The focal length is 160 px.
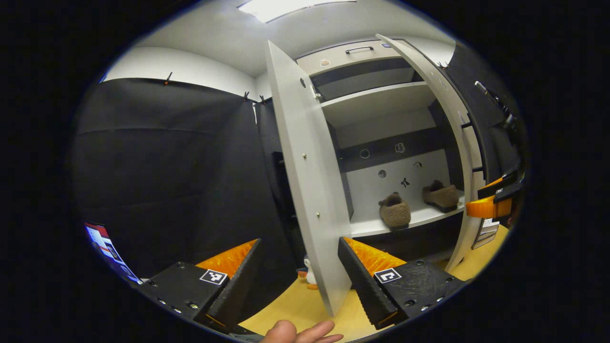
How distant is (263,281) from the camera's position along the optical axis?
644 millimetres

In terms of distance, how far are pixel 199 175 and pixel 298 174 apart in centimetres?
56.7

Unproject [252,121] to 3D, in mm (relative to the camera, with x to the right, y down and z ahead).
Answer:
(-309, -352, 824)

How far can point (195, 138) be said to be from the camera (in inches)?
20.80

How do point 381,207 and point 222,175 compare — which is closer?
point 381,207

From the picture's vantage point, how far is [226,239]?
1.877ft

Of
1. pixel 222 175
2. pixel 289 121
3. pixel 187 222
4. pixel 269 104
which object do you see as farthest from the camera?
pixel 269 104

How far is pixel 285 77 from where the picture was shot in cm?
21.2

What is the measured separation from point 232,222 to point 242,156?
377 millimetres

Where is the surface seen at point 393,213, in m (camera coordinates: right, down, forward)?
(0.230, 0.115, 0.333)

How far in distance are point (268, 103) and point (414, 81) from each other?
0.88 meters

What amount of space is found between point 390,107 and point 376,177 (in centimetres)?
33.1

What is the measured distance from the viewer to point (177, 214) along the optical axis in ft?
1.38

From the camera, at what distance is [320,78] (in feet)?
1.42

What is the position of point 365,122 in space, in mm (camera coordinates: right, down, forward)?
(264, -254, 588)

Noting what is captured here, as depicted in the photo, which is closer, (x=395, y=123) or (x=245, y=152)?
(x=395, y=123)

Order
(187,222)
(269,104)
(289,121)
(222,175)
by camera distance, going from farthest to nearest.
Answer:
(269,104), (222,175), (187,222), (289,121)

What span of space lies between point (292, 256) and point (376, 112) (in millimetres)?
1036

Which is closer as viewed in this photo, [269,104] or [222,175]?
[222,175]

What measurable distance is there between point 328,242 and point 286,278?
89.6cm

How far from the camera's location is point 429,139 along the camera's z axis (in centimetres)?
48.9

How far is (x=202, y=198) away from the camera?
0.53 metres

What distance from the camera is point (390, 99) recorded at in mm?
391
